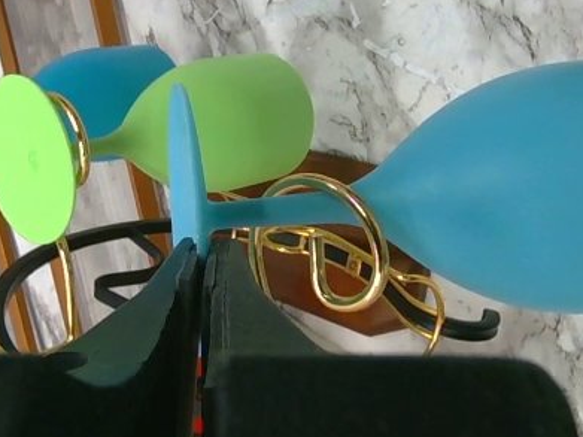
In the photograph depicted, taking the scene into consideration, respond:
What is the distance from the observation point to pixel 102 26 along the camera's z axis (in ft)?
1.74

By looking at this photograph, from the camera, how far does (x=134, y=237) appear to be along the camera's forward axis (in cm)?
44.1

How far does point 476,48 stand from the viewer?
1.303ft

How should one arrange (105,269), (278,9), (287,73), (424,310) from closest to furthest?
(287,73), (424,310), (278,9), (105,269)

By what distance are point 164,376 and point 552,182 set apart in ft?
0.40

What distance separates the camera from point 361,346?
1.633 feet

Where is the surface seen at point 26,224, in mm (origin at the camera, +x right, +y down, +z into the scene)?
(-121, 3, 256)

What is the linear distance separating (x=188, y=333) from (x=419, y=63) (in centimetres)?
36.4

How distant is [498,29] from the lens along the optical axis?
15.25 inches

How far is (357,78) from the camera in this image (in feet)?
1.46

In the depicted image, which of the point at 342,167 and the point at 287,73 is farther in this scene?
the point at 342,167

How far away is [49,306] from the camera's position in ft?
2.35

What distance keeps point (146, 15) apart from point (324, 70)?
19.5 cm

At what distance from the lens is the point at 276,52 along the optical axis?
474 millimetres

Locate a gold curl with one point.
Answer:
[339,245]

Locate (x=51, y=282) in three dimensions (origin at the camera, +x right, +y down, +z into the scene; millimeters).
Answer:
(-296, 79, 701)

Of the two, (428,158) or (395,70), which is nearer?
(428,158)

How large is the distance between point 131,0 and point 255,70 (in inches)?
11.08
